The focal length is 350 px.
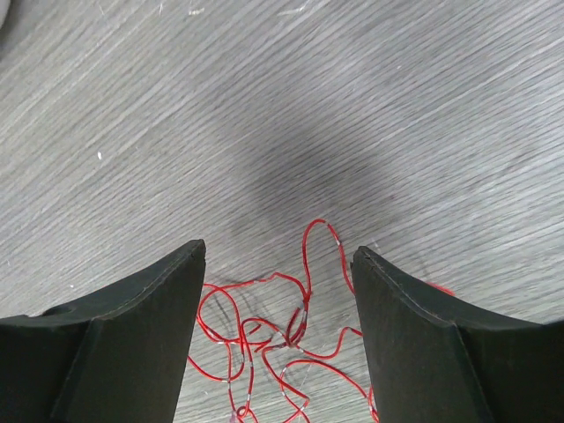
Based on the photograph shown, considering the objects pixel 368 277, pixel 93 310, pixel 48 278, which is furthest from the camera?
pixel 48 278

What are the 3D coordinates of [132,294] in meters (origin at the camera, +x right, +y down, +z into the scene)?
(-0.039, 0.022, 0.088)

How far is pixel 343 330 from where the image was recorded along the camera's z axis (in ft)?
0.590

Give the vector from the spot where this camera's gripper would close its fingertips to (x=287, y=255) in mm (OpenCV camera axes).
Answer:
(5, 5, 29)

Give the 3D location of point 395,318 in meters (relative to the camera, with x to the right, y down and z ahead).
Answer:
(0.030, 0.029, 0.093)

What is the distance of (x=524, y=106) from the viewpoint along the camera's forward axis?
5.46 inches

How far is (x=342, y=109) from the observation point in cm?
15.7

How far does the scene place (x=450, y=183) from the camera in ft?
0.498

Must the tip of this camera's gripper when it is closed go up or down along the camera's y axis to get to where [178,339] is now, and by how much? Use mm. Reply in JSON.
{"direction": "down", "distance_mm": 25}

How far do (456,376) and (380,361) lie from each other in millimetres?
49

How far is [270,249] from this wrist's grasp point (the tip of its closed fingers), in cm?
3.2

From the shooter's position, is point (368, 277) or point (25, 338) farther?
point (368, 277)

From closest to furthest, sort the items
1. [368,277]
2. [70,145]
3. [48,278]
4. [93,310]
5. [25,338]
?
[25,338] → [93,310] → [368,277] → [70,145] → [48,278]

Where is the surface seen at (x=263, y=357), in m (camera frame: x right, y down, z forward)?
(-0.011, 0.083, 0.196)

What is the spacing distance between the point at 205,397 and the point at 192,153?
15.0cm

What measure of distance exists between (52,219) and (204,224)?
0.106 meters

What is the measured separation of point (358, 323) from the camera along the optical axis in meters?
0.177

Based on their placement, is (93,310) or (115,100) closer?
(93,310)

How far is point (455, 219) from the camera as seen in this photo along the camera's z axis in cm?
15.4

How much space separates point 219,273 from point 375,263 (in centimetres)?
10.0

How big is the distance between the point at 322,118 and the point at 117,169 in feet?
0.390

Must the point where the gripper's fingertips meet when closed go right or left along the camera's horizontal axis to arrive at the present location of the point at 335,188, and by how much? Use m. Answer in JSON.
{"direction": "right", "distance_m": 0.028}

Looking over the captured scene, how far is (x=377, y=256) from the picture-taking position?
0.128 m

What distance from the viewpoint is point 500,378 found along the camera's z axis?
0.054 meters

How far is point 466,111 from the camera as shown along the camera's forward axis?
144 mm
